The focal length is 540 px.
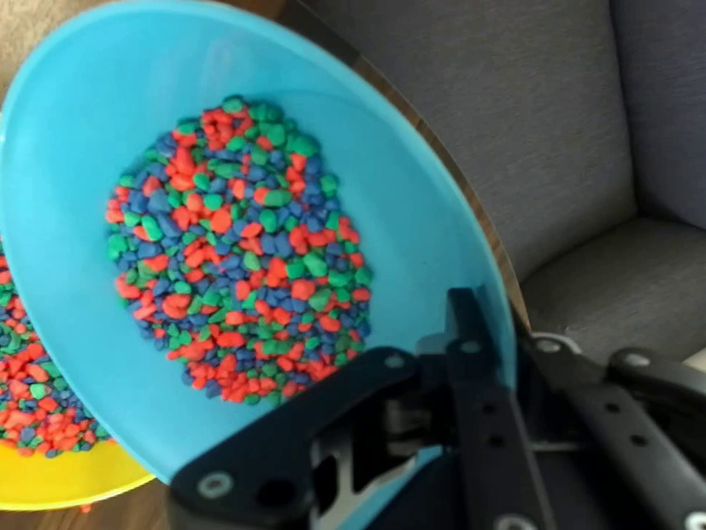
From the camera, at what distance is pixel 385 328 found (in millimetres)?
208

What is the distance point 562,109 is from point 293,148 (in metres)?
1.030

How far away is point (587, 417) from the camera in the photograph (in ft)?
0.303

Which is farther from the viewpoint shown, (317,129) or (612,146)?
(612,146)

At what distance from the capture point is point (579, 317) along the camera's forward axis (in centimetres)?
106.4

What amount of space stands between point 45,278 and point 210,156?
0.238 feet

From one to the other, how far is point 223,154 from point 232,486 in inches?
5.68

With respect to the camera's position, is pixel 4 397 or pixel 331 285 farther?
pixel 4 397

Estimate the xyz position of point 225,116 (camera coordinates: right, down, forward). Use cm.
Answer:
(-4.6, -5.4, 19.7)

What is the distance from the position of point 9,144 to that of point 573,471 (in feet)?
0.566

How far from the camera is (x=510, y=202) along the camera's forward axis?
1.092 m

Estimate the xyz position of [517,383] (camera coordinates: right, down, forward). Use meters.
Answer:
(0.038, 0.028, 0.123)

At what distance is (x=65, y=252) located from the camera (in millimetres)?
200

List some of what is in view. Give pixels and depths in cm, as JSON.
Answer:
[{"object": "content", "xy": [241, 258], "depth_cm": 22.0}, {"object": "grey seat", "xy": [484, 111], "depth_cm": 102.2}, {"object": "blue bowl", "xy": [72, 221], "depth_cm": 19.8}]

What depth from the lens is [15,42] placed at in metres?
0.269

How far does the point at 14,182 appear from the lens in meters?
0.174

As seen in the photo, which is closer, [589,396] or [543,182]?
[589,396]

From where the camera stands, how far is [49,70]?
0.481 ft
